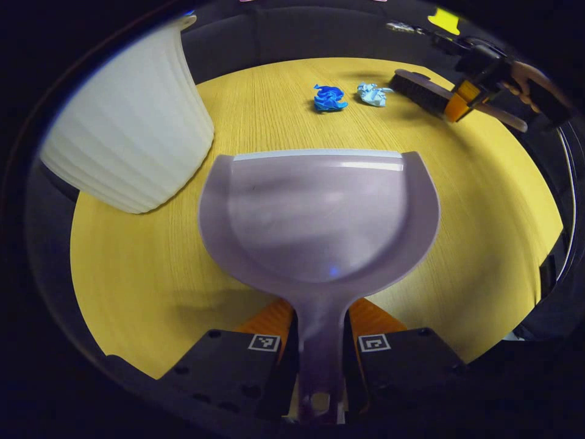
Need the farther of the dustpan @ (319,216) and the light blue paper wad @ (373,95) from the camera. The light blue paper wad.
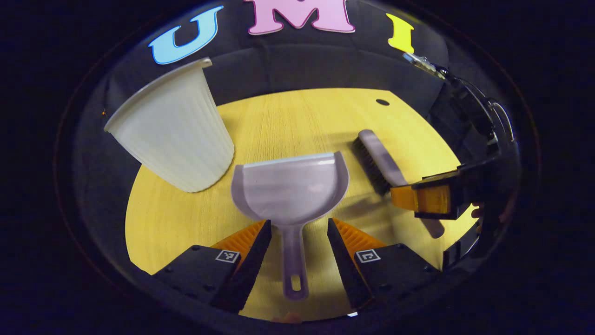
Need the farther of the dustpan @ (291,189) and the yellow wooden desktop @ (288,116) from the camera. The yellow wooden desktop.
